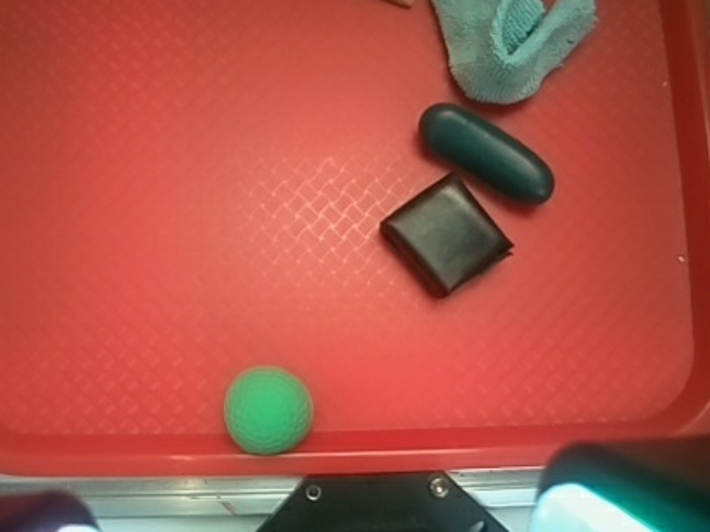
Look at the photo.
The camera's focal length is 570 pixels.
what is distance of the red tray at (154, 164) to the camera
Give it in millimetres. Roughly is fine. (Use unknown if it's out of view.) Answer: 293
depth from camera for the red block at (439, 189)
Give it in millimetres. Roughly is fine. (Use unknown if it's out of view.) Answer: unknown
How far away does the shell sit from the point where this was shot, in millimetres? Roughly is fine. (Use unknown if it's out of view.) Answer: unknown
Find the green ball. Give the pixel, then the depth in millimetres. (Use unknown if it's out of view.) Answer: (271, 410), 242 mm
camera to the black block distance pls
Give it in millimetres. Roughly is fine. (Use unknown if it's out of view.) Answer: 273
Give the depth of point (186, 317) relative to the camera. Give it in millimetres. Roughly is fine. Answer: 280
